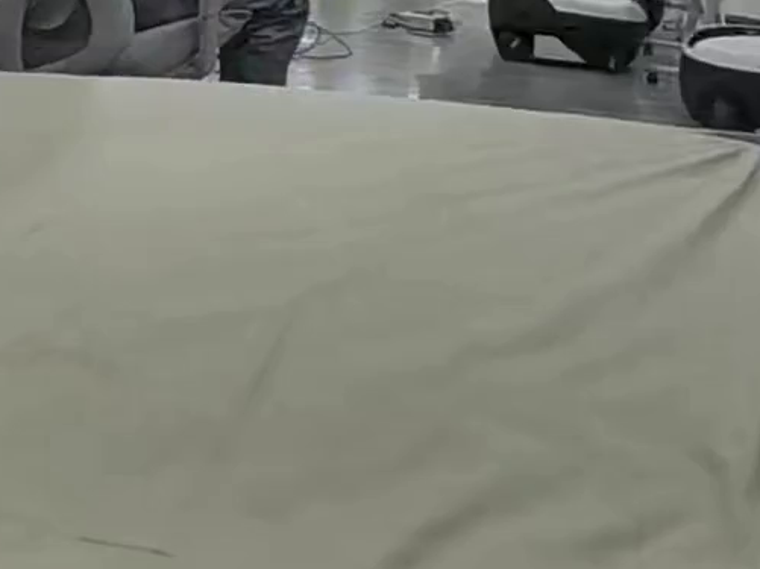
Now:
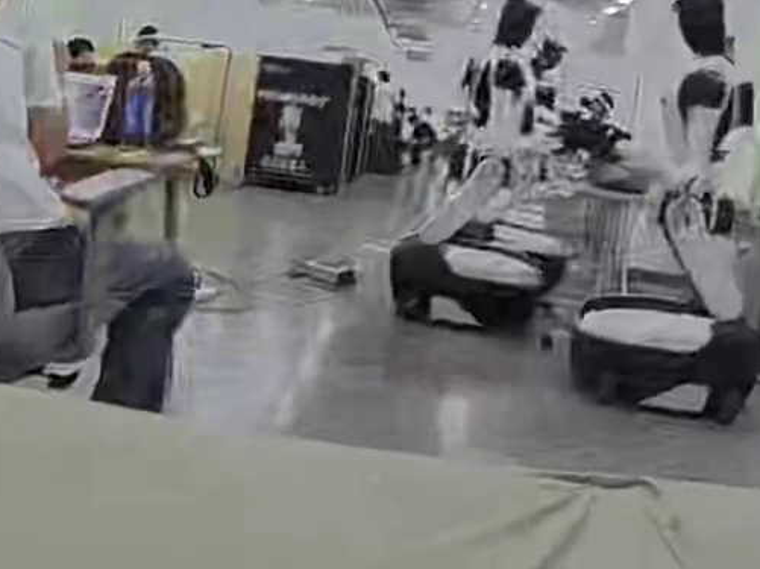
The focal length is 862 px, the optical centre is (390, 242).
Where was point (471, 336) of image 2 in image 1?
[575, 73]
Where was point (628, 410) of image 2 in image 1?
[742, 139]
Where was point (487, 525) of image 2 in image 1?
[668, 166]
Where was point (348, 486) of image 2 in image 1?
[518, 136]
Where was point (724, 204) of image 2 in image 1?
out of view
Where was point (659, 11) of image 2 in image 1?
out of view
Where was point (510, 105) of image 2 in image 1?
out of view
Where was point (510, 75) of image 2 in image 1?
out of view
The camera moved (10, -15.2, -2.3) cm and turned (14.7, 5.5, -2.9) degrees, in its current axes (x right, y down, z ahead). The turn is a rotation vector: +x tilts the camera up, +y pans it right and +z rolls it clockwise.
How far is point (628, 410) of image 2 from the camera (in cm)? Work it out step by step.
Match in image 1: (742, 139)
Lens distortion: too large to triangulate
Depth ≈ 295.9 cm
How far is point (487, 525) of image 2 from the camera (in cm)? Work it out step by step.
Match in image 1: (668, 166)
Lens distortion: too large to triangulate
Depth ≈ 92.5 cm
